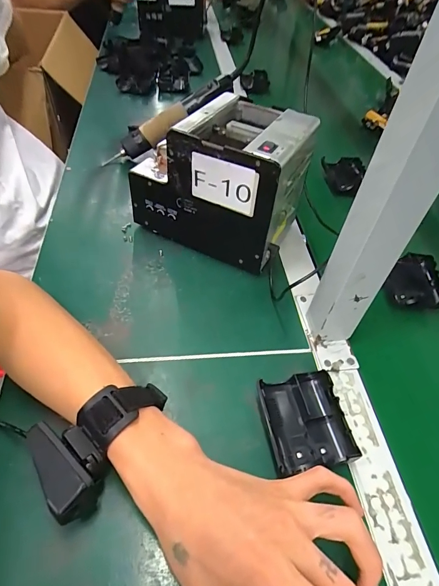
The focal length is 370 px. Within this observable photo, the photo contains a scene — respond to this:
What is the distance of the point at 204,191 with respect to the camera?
400mm

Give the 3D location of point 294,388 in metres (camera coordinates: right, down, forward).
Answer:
(0.069, 0.088, 0.340)

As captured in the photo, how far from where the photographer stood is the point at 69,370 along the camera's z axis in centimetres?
29.3

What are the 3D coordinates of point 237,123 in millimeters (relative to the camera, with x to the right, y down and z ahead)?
(21, -198, 432)

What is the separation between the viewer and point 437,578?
266mm

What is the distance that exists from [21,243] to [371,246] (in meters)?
0.580

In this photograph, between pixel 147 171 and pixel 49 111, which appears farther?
pixel 49 111

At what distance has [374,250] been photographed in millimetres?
296

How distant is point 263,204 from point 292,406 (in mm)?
198

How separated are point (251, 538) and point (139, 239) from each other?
14.16 inches

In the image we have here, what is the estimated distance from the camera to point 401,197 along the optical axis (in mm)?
258

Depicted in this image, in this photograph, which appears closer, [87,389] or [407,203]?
[407,203]

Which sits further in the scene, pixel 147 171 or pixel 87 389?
pixel 147 171

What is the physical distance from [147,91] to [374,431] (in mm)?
758

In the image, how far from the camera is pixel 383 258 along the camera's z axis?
0.303 meters

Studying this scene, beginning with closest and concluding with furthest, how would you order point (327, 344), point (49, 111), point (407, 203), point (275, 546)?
point (275, 546) → point (407, 203) → point (327, 344) → point (49, 111)

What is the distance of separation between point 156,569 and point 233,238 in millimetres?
311

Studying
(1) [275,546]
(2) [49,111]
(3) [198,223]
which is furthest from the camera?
(2) [49,111]

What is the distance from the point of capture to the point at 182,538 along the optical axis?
225 mm

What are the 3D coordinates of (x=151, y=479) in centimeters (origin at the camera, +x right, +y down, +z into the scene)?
(-4.6, 12.5, 24.9)

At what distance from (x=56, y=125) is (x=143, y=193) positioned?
0.486m

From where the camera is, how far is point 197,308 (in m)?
0.411

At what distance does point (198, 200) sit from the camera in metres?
0.407
